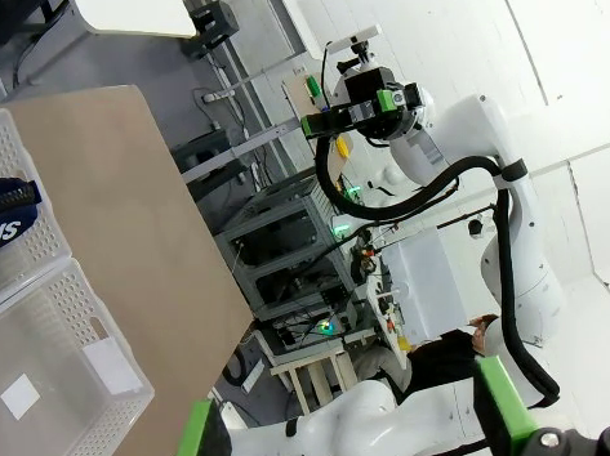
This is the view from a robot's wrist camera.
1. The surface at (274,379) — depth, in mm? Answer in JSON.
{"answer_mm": 2858}
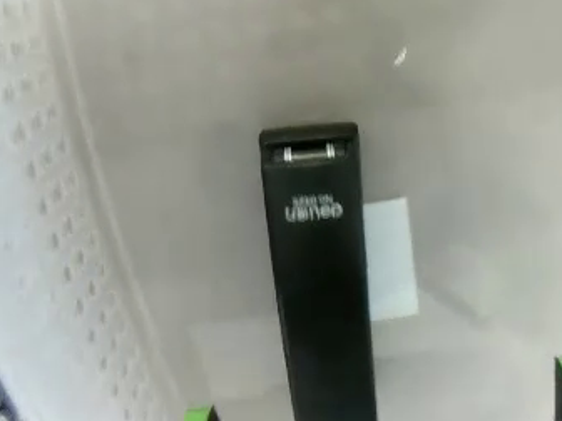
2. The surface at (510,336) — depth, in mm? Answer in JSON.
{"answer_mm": 237}
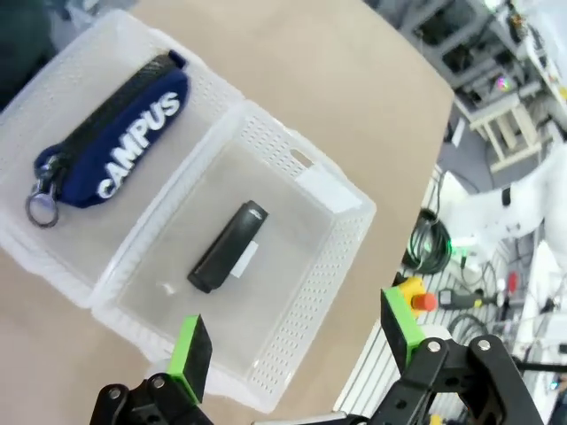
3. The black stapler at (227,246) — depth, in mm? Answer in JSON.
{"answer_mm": 344}
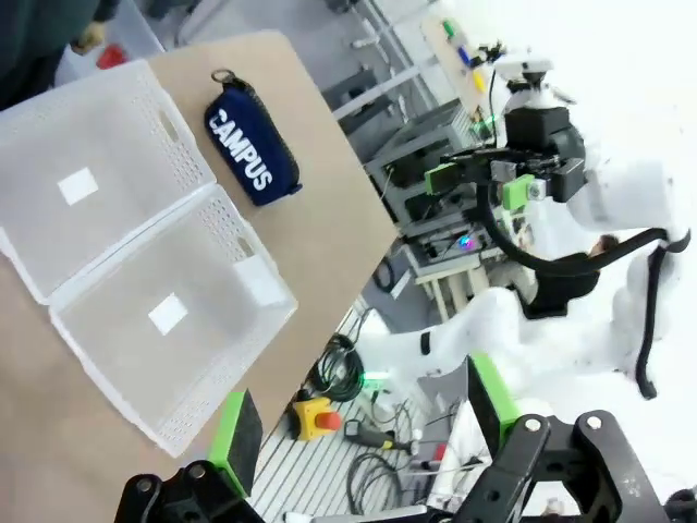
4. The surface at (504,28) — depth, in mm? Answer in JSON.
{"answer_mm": 3106}
